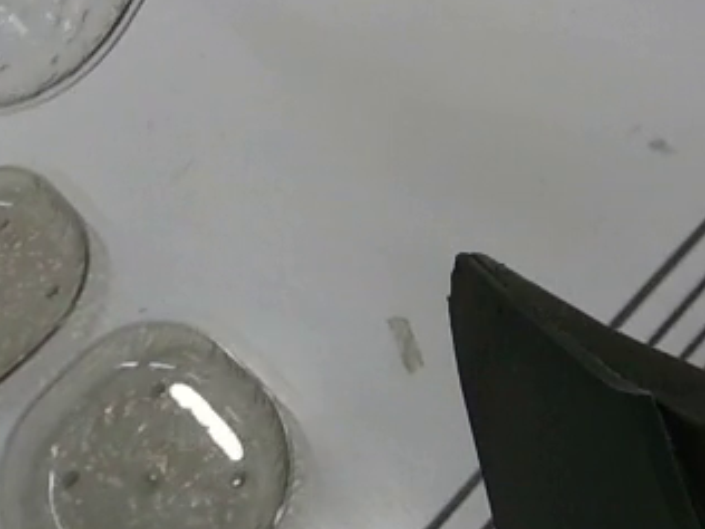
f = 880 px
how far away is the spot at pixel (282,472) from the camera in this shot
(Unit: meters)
0.431 meters
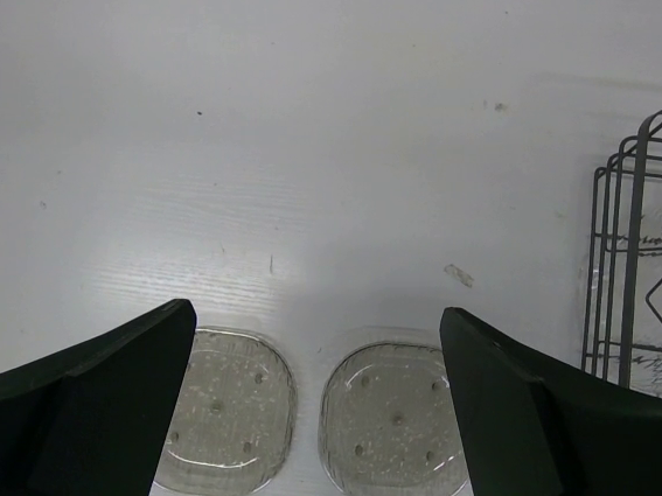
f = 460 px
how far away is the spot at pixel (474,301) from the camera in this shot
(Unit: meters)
0.424 meters
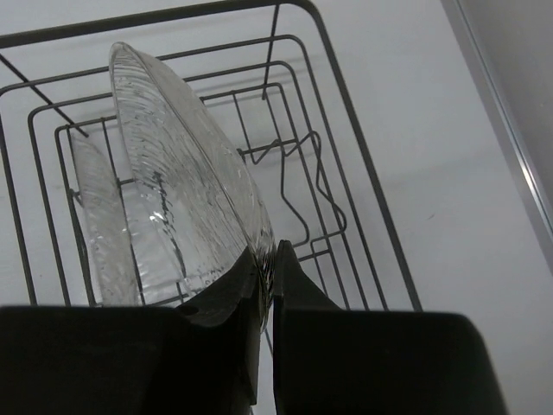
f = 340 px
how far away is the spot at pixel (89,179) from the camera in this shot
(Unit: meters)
0.304 meters
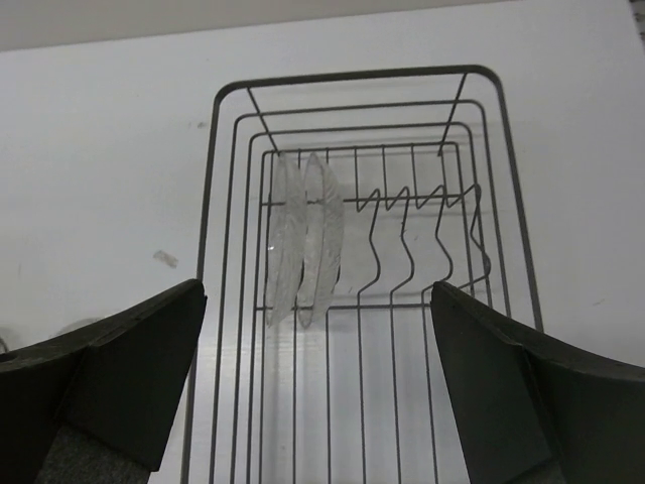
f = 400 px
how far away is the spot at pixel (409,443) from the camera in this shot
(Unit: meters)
0.352 meters
